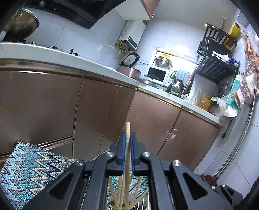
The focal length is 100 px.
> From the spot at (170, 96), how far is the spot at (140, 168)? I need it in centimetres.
Approx. 80.8 centimetres
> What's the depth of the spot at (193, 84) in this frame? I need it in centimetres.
Approx. 112.5 centimetres
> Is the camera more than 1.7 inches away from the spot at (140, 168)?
Yes
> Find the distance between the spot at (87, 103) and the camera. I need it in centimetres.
Approx. 47.1 centimetres
